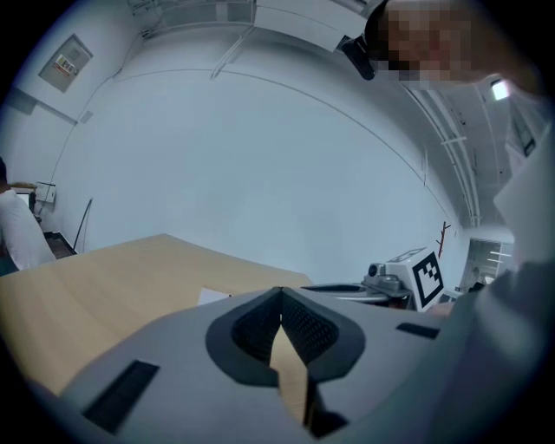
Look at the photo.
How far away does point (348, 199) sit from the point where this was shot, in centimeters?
88.2 centimeters
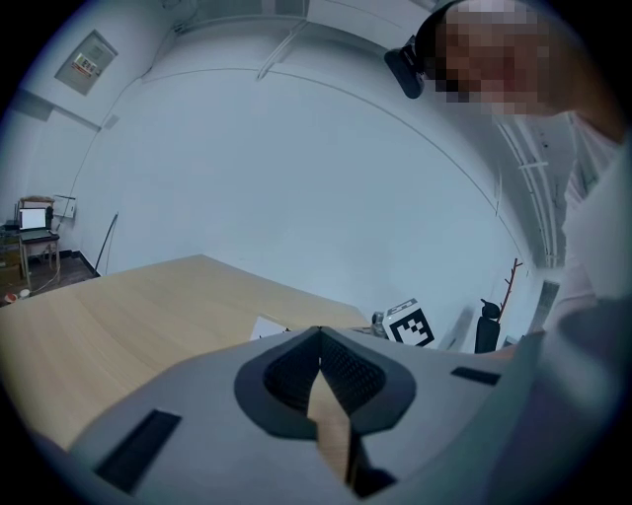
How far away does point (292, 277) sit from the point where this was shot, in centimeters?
82.5 centimeters
